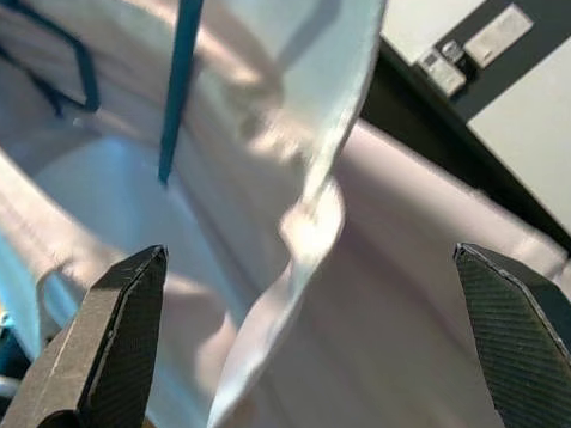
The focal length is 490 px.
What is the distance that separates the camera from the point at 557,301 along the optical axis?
8.1 centimetres

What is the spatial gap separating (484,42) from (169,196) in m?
0.966

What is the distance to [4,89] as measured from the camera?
18.1cm

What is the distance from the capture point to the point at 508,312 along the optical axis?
8.9 centimetres

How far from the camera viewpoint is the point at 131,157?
188mm

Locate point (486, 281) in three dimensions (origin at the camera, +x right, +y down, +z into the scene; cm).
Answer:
(4.0, 1.3, 9.8)

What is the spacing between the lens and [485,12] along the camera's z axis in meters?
0.964

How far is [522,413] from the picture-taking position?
0.084 m

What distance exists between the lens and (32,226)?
0.116 metres

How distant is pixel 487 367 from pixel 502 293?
1.8 centimetres

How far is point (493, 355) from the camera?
0.315ft

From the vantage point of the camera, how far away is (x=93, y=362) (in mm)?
71

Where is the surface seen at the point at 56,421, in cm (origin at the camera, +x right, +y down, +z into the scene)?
(-3.1, 2.8, 6.5)

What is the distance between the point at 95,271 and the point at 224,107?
52mm

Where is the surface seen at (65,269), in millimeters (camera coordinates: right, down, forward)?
(-51, 13, 111)

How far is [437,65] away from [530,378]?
3.287ft
